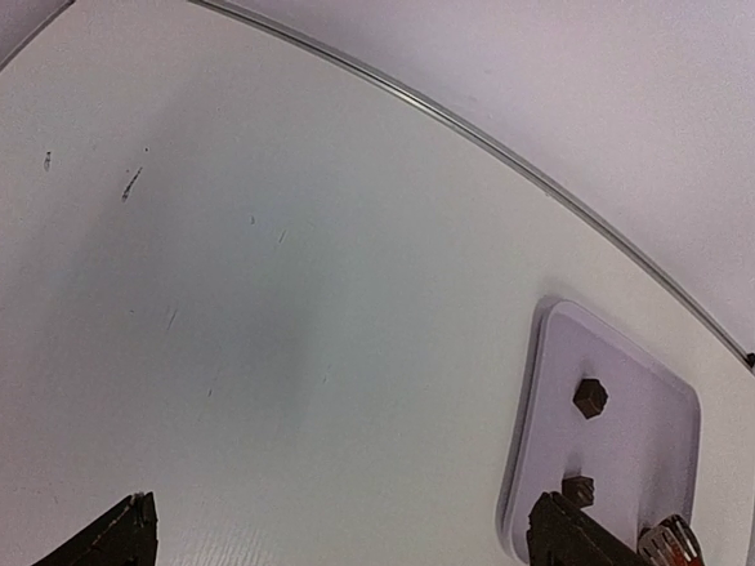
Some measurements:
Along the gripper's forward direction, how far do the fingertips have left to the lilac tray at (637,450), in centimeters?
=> ~19.1 cm.
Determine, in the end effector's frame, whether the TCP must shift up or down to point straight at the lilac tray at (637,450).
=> Down.
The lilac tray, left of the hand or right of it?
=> Right.
